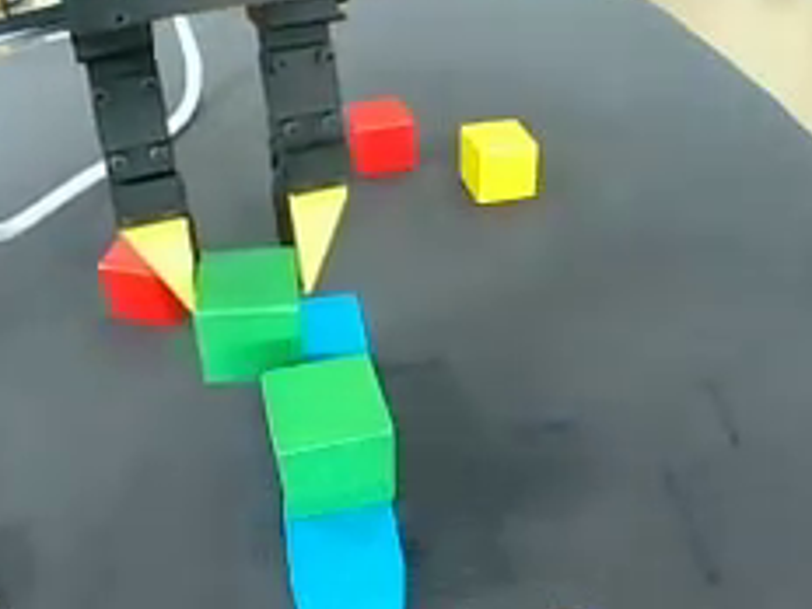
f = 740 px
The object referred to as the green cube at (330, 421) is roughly 1.6in long.
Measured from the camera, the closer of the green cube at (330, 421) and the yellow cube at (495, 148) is the green cube.
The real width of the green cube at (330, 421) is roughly 1.1in.
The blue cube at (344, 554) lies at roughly 7.5in from the camera.
